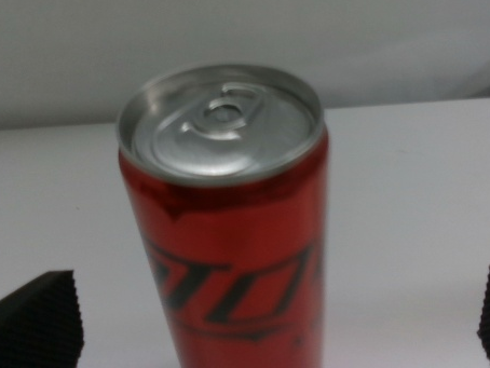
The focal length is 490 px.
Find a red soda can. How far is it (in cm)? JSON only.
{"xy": [225, 139], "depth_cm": 15.4}
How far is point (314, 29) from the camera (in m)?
0.368
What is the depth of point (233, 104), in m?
0.165
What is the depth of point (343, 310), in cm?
23.8
